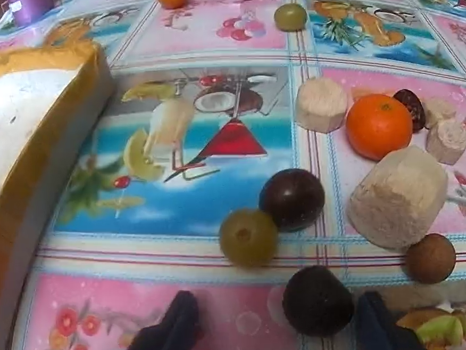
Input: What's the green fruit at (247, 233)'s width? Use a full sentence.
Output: The real width of the green fruit at (247, 233) is roughly 0.8 inches.
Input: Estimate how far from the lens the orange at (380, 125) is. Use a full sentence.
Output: From the lens, the orange at (380, 125) is about 5.8 inches away.
